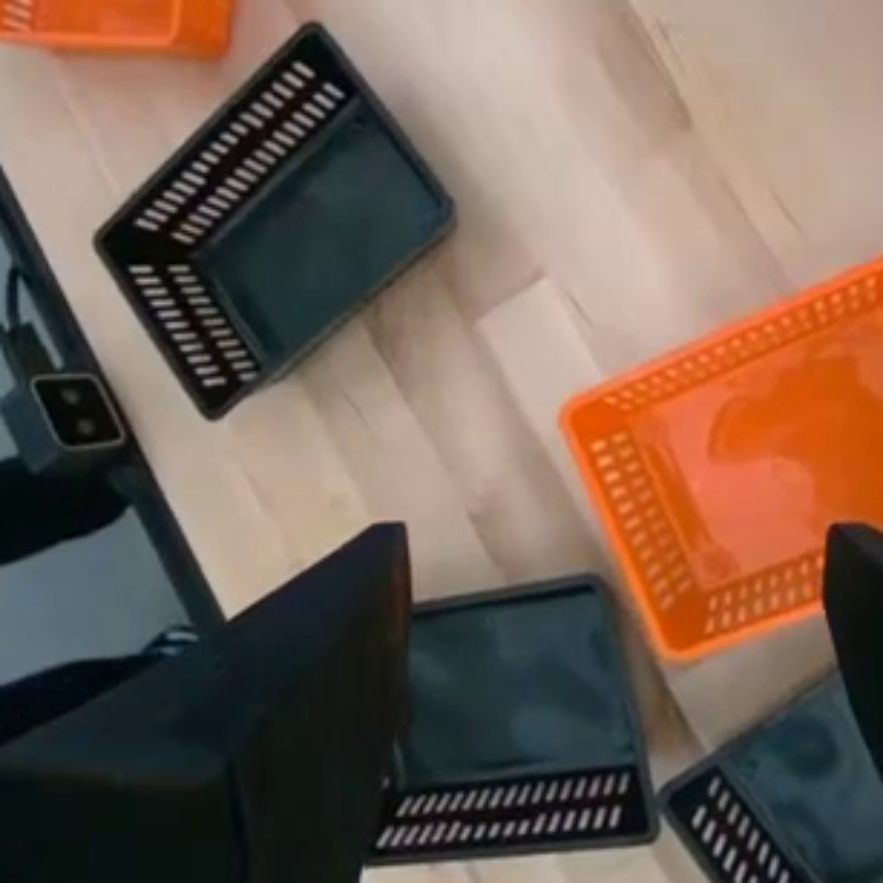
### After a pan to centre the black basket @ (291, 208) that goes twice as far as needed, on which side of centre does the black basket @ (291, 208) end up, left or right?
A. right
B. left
A

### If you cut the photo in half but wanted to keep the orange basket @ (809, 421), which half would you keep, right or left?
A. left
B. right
B

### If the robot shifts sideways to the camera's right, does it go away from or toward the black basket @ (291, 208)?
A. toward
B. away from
B

